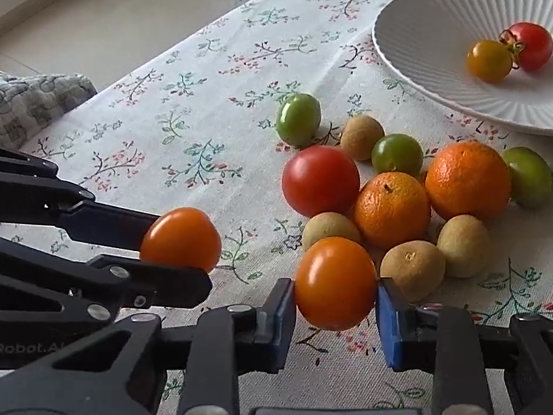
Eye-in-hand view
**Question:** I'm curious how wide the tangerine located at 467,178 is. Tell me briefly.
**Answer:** It's about 0.040 m across.

